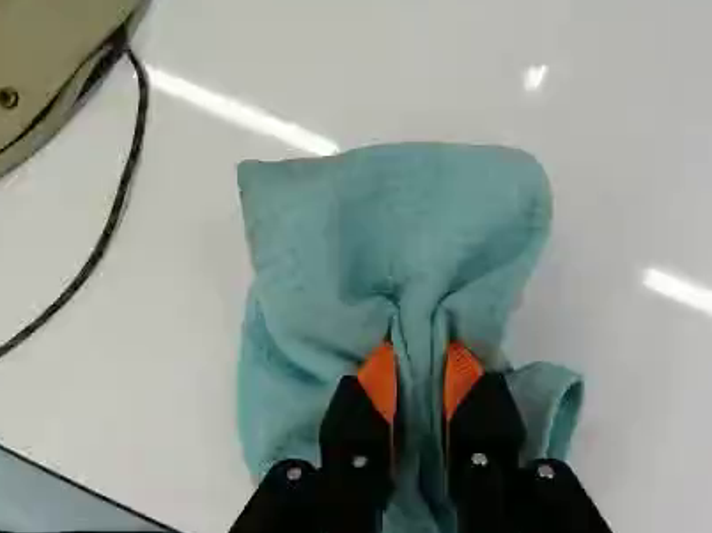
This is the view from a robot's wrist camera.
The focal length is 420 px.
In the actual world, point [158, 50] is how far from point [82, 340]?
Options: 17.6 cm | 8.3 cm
17.6 cm
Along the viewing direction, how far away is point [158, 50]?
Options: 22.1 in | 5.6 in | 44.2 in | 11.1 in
11.1 in
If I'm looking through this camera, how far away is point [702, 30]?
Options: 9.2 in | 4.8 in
9.2 in
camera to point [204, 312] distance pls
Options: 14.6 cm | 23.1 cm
23.1 cm
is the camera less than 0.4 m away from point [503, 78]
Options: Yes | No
Yes
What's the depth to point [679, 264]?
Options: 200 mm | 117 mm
200 mm
